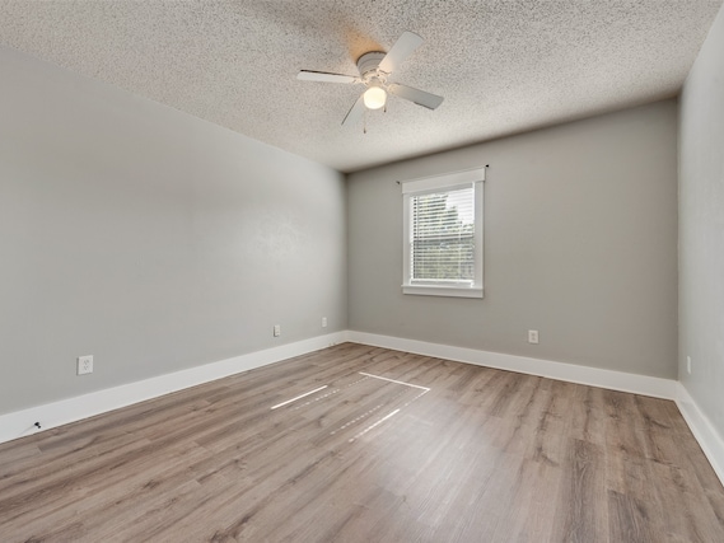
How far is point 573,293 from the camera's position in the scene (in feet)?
10.4

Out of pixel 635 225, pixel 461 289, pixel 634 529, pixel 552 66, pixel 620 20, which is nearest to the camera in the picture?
pixel 634 529

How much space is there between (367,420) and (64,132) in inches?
115

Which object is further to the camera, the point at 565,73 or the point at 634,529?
the point at 565,73

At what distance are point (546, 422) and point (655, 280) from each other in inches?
63.6

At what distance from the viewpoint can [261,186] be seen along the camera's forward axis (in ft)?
11.7

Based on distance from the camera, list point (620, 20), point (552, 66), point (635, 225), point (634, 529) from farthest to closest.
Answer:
point (635, 225), point (552, 66), point (620, 20), point (634, 529)

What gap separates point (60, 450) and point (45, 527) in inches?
28.0

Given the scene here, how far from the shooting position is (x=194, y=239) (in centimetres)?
294

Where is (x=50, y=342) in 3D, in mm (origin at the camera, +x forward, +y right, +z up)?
(2100, -2095, -478)

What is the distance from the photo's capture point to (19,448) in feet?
6.06

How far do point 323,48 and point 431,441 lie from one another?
8.33ft

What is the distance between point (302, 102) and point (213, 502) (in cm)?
275

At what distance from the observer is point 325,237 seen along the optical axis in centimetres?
442

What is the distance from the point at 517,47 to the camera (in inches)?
82.6

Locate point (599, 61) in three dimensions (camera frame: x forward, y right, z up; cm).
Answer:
(226, 159, 141)

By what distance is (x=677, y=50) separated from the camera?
216cm

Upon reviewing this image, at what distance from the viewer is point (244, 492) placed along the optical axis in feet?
5.03

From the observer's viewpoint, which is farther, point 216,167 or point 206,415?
point 216,167

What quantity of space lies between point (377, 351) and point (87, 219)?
3.20m

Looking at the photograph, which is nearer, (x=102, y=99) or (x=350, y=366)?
(x=102, y=99)

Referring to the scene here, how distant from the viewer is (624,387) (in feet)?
9.57

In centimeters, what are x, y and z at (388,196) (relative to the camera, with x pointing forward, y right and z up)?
(439, 35, 100)
